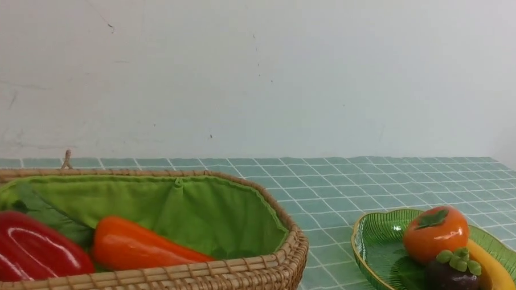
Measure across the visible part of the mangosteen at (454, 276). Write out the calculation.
True size ≈ 6.2 cm
Edges: (426, 281), (480, 273)
Size in the image = √((480 - 426)² + (281 - 273)²) = 55 px
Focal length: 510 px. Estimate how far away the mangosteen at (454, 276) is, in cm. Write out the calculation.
Depth = focal length · true size / size in the image = 510 · 6.2 / 55 = 57.5 cm
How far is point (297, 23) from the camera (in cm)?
81.4
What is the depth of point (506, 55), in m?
1.110
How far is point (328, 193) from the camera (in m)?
0.859
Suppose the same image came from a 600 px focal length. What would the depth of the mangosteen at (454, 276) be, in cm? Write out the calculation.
Depth = focal length · true size / size in the image = 600 · 6.2 / 55 = 67.6 cm
